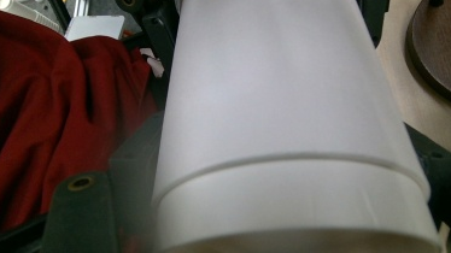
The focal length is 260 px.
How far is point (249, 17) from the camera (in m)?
0.075
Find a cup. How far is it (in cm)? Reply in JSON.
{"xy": [281, 113], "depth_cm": 5.9}
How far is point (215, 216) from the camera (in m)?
0.053
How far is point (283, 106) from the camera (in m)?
0.060
